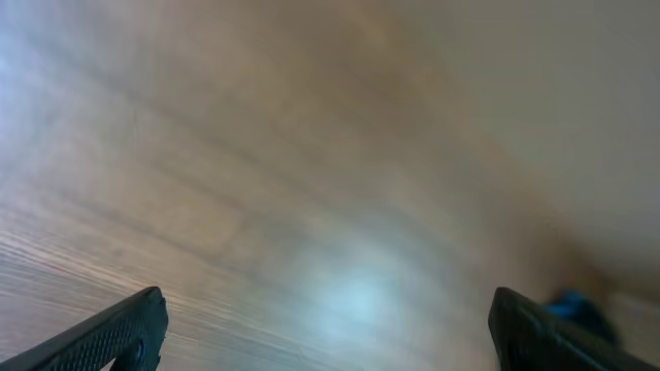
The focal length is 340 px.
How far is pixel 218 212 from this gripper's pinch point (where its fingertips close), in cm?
23.6

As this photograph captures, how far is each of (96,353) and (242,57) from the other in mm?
293

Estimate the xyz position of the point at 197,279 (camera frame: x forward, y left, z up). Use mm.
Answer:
(300, 120, -84)

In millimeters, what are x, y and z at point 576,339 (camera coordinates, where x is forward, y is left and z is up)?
(65, -48, -30)

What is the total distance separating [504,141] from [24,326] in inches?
22.91

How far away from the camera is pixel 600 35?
0.975 feet

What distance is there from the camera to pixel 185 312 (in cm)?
29.6

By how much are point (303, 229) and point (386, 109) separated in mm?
178

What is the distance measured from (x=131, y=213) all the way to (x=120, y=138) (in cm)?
6.1

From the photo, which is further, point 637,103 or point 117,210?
point 637,103

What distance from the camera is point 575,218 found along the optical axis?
62.3 centimetres

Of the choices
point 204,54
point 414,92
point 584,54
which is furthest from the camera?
point 414,92

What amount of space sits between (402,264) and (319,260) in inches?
5.04

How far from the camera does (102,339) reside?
7.0 centimetres

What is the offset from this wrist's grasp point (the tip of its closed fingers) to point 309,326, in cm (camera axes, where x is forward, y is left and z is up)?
(27.0, 2.2, -11.9)

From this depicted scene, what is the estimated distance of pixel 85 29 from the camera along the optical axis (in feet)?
0.82

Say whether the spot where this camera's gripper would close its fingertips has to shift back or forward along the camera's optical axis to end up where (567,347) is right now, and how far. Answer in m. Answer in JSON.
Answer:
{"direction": "back", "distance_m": 0.030}

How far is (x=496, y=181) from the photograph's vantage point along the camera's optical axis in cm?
54.0

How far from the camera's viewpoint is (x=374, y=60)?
1.301 ft

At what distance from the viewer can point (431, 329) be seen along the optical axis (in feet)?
1.55

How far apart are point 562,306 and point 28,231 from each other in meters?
0.81

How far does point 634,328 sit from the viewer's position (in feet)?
2.57

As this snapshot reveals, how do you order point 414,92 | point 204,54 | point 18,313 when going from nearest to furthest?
point 18,313 < point 204,54 < point 414,92

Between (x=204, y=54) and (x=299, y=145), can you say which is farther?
(x=299, y=145)

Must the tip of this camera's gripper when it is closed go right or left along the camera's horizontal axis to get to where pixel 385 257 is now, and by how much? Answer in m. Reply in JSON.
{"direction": "right", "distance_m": 0.069}

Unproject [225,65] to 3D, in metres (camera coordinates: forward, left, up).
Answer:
(0.306, 0.097, 0.111)

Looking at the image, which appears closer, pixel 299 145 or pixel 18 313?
pixel 18 313
